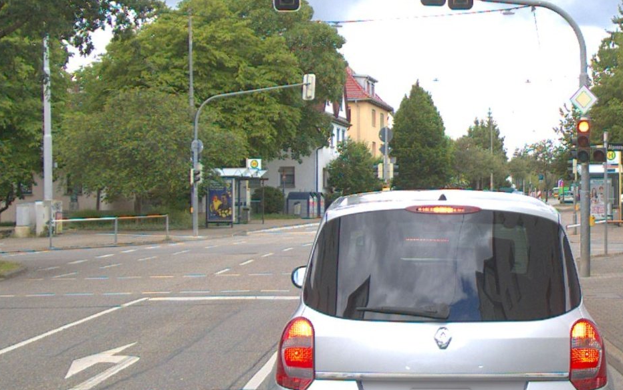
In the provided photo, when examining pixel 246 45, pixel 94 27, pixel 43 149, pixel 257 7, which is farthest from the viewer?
pixel 257 7

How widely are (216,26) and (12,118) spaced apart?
42.4 ft

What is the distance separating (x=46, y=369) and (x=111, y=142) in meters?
41.3

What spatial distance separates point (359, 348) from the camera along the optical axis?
476 centimetres

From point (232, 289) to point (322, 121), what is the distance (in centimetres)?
5073

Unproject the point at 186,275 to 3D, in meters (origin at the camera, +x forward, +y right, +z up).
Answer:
(23.61, -2.65, -1.65)

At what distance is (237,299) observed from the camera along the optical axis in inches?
683

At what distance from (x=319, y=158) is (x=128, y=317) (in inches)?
2558

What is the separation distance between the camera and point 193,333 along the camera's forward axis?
42.2 ft

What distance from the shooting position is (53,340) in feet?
42.2

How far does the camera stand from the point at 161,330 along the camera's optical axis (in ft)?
43.5

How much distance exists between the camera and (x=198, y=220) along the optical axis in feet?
188

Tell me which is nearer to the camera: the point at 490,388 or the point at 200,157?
the point at 490,388

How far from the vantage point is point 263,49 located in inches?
2555

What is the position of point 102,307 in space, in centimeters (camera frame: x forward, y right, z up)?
(1668, -309, -161)

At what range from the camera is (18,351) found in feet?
39.0

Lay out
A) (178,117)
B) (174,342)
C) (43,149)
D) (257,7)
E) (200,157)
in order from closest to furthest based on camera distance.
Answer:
(174,342), (200,157), (178,117), (43,149), (257,7)

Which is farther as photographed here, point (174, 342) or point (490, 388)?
point (174, 342)

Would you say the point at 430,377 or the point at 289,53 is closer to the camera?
the point at 430,377

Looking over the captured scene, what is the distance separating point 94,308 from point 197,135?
3094 cm

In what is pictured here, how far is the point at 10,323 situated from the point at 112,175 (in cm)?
3573

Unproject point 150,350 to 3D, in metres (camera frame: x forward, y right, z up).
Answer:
(11.59, -1.67, -1.55)

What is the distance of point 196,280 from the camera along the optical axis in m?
22.0
